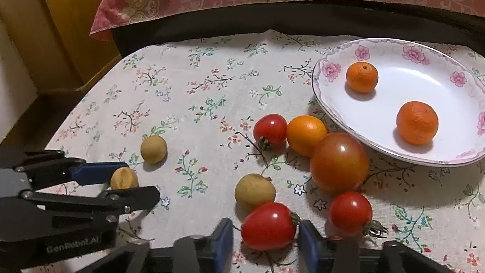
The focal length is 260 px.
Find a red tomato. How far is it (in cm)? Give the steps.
Pixel: (270, 227)
Opposite edges: (266, 203), (273, 249)
Size in pixels = √((273 - 266)² + (249 - 203)²) = 47 px
Real size ≈ 2.8 cm
Depth = focal length · real size / size in pixels = 260 · 2.8 / 47 = 15.5 cm
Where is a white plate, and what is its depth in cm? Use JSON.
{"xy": [413, 71], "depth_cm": 24.2}
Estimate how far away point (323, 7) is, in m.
0.30
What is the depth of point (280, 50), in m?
0.32
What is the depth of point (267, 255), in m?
0.16
